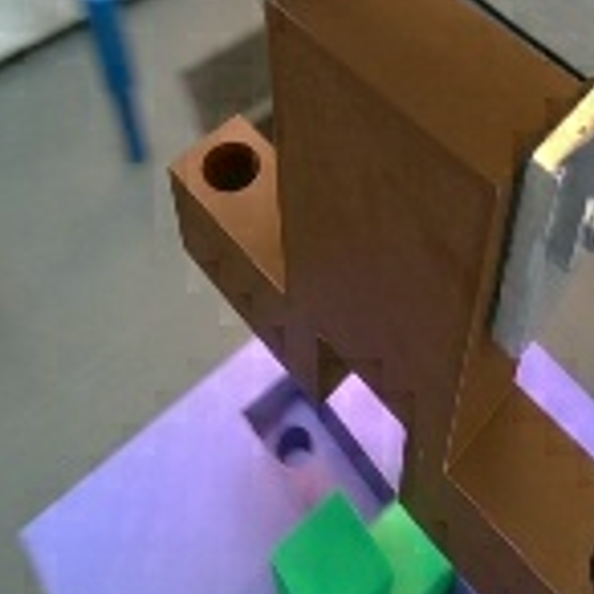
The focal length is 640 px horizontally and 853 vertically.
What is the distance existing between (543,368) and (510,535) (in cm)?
16.7

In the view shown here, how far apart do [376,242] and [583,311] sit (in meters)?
0.292

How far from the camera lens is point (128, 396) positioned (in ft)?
1.245

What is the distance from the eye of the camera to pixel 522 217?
114 mm

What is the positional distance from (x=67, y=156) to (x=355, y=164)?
1.326ft

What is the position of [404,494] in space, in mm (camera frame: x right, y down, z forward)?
(32, 44, 185)

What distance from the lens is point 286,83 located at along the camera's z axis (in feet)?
0.482

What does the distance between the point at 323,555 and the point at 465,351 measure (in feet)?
0.317

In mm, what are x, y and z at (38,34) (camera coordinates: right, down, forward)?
(-212, -164, 562)

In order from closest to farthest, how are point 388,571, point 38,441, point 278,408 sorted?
point 388,571 → point 278,408 → point 38,441

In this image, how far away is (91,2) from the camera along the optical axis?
0.411 m

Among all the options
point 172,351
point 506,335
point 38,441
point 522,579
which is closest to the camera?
point 506,335

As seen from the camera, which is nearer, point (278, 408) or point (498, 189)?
point (498, 189)

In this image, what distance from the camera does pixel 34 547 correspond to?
0.277 metres

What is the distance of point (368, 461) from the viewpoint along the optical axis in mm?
292

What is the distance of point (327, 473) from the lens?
306 millimetres

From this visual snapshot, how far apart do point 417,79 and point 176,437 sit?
0.207 m

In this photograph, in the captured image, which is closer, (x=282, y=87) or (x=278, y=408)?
(x=282, y=87)

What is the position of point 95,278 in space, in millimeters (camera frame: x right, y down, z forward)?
(-129, -9, 430)

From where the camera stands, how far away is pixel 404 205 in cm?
12.9

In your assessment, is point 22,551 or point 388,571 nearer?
point 388,571

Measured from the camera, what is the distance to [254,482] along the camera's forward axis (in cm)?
28.5

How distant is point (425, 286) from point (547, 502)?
5.9 centimetres
